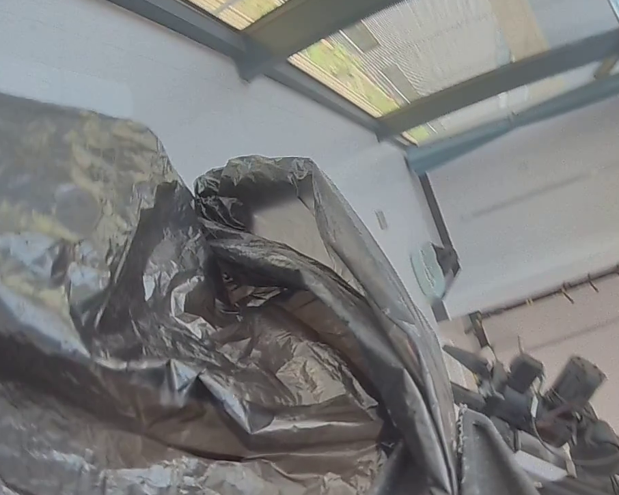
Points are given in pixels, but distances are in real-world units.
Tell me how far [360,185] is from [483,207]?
1744 millimetres

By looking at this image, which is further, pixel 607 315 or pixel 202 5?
pixel 607 315

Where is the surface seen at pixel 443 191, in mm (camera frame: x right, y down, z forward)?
(1267, -551, 3252)

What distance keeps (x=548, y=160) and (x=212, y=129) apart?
9.680 ft

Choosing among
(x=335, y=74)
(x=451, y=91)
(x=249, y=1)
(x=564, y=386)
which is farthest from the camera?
(x=451, y=91)

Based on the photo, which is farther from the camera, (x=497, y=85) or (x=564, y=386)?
(x=497, y=85)

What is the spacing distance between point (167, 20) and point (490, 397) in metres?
1.178

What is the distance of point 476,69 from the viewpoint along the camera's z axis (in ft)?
6.586

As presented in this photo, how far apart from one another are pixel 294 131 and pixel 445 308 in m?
1.604

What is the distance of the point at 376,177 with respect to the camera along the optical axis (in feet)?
7.290

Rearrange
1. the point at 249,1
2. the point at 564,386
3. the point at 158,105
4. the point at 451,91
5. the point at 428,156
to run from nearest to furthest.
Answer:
the point at 564,386
the point at 158,105
the point at 249,1
the point at 451,91
the point at 428,156

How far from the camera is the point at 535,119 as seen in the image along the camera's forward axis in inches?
100.33

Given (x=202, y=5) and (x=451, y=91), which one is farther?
(x=451, y=91)

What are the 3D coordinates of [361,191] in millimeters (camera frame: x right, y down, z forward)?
(275, -305, 1924)

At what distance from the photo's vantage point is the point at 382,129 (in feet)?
8.166

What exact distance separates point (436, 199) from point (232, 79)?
8.451 feet

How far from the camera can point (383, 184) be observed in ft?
7.590

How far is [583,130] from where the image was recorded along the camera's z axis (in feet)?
8.057

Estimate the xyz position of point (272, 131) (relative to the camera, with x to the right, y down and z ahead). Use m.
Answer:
(-0.149, -0.426, 1.333)

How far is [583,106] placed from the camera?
232.6 centimetres

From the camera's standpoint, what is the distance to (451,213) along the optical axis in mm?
3223

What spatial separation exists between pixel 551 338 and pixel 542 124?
2.088m

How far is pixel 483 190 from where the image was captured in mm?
3038
